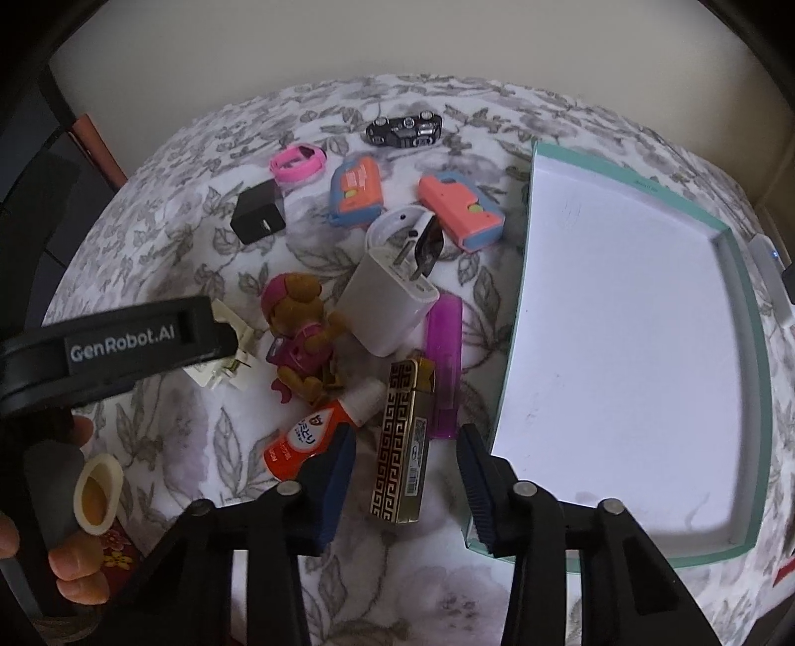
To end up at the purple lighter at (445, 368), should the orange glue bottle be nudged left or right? right
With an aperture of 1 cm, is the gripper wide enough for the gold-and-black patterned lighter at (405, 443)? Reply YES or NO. NO
